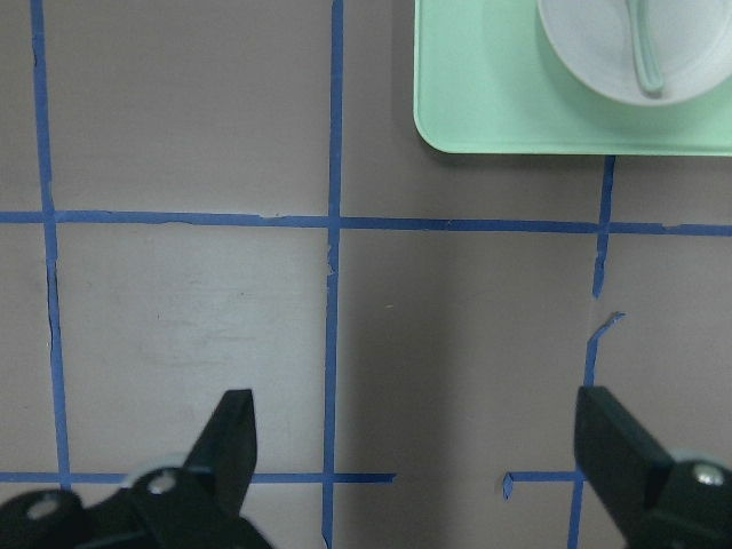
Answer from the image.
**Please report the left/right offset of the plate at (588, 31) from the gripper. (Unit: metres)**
0.155 m to the right, approximately.

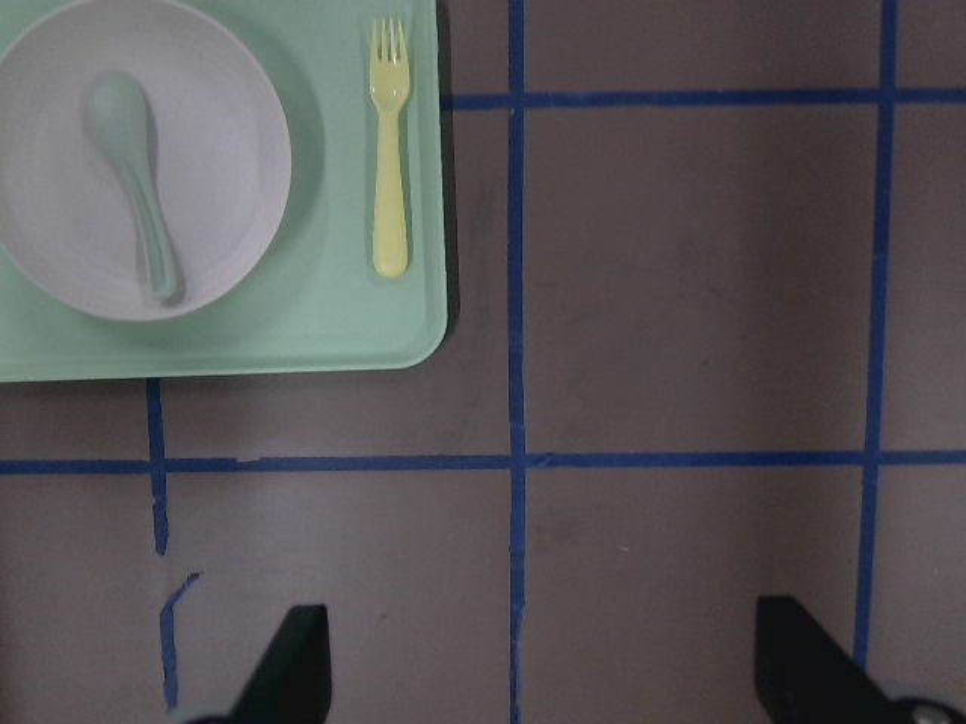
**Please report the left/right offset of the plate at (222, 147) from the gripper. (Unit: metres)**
0.180 m to the left, approximately.

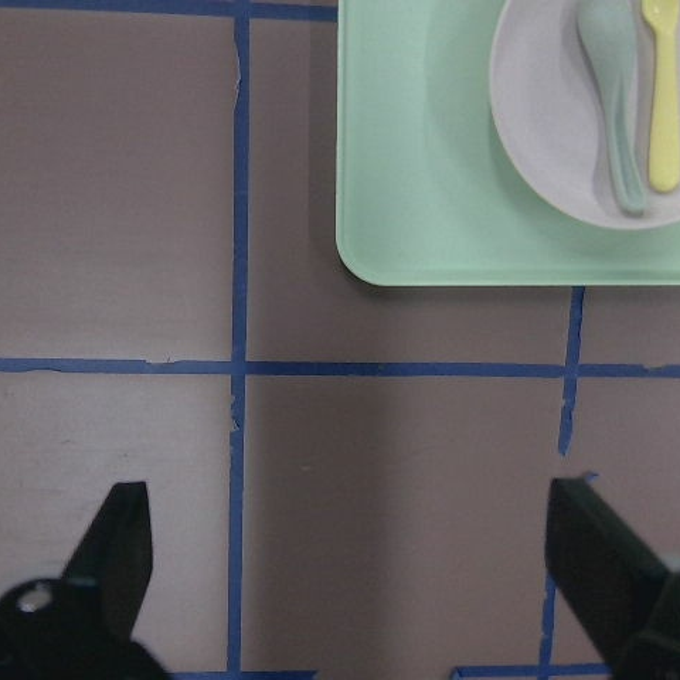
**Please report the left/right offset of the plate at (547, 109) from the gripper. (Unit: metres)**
0.145 m to the right, approximately.

